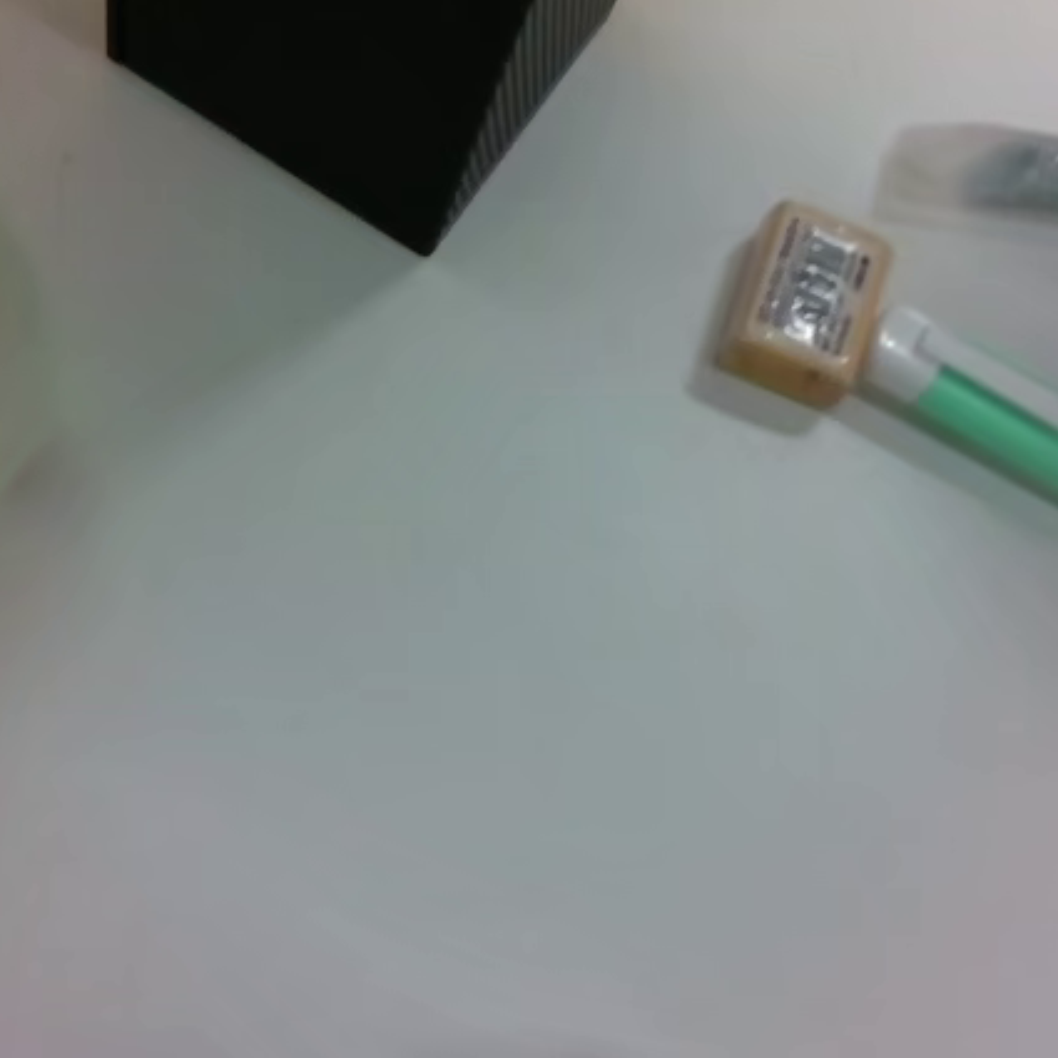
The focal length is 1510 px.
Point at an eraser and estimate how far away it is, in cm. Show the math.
Location: (807, 307)
Endpoints: (773, 393), (843, 223)
Apparent size = √((843 − 773)² + (393 − 223)²) = 184 px
Actual size ≈ 3.4 cm
Distance from the camera = focal length × actual size ÷ apparent size = 1510 × 3.4 ÷ 184 = 27.9 cm
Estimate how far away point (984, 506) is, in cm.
27.1
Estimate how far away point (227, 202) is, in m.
0.273
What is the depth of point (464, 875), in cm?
23.0
